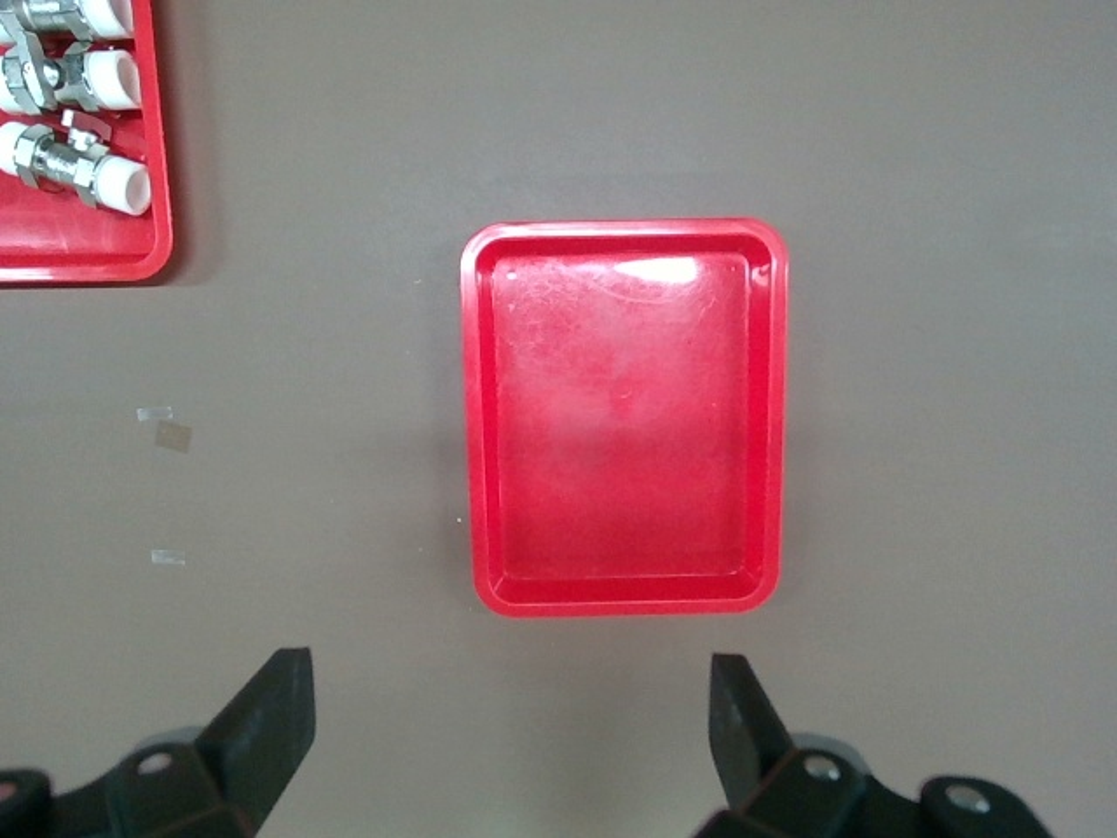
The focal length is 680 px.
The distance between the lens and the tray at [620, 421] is 58.9 centimeters.
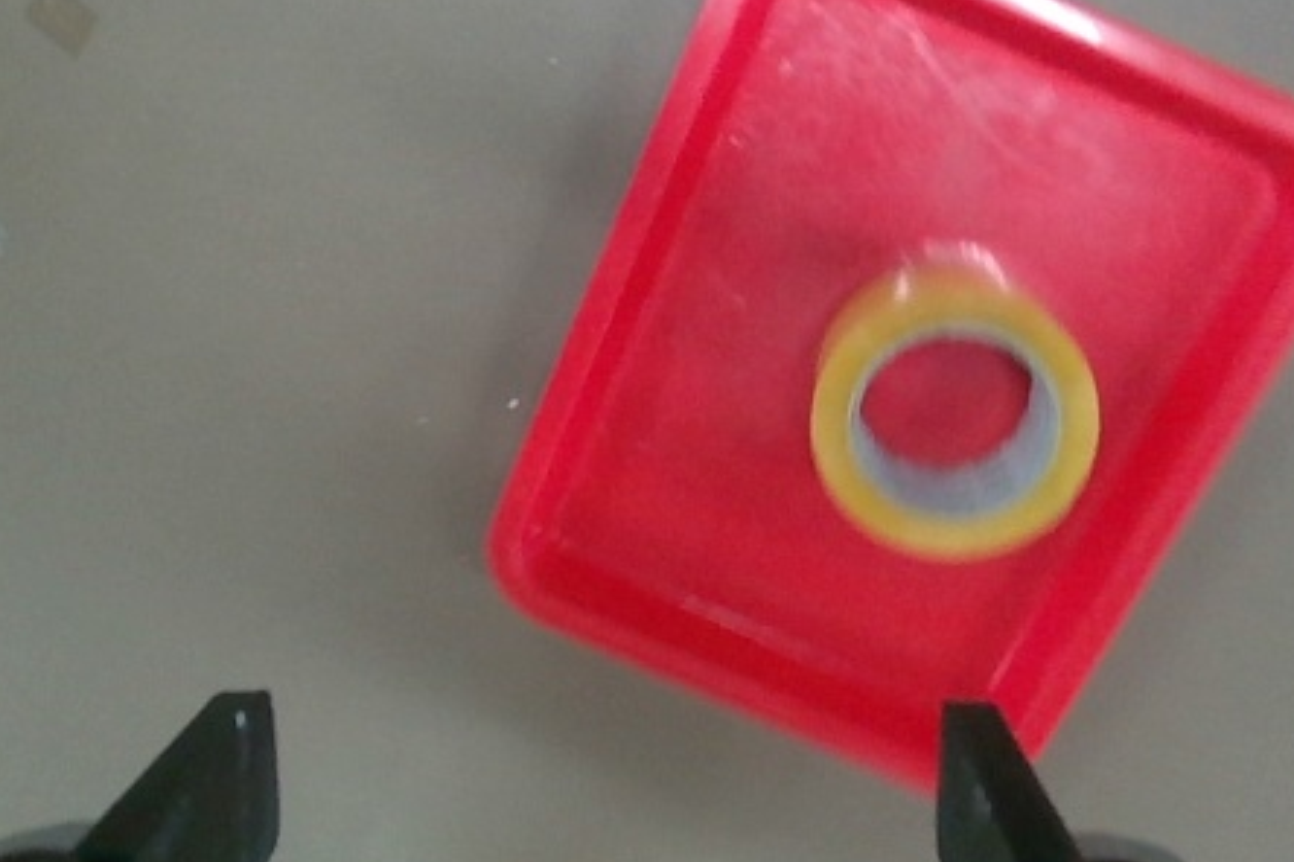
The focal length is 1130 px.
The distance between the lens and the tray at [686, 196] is 47.9 centimeters.
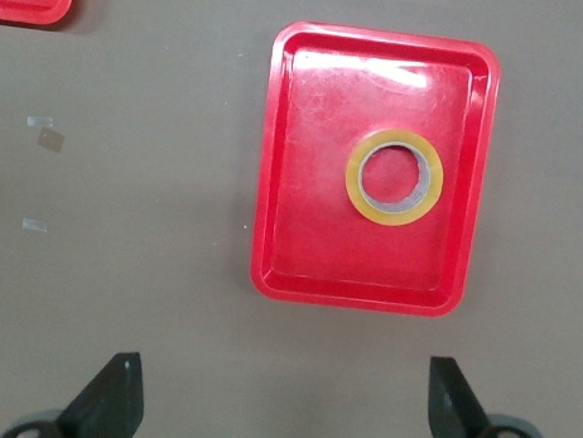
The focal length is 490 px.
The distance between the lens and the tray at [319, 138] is 60.2 centimeters.
